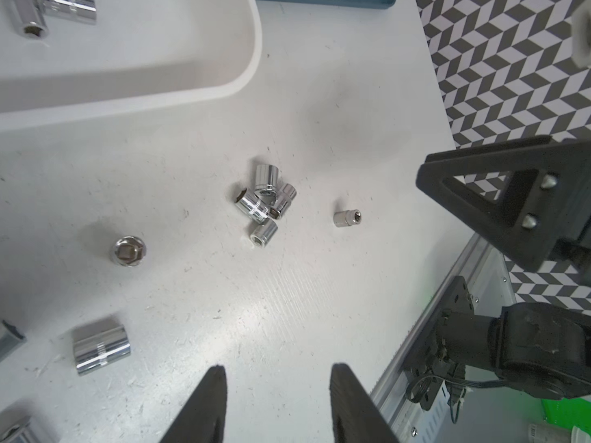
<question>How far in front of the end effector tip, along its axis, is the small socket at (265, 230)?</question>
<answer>5.2 inches</answer>
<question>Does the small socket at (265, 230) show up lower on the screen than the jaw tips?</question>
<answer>no</answer>
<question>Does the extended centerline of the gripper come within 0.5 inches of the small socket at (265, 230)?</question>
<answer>no</answer>
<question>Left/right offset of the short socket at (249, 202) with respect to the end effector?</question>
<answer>left: 0.3 inches</answer>
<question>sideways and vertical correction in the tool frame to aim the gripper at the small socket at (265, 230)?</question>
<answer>right: 0.2 inches and down: 1.1 inches</answer>
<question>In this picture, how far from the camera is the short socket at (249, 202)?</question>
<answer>8.7 inches</answer>
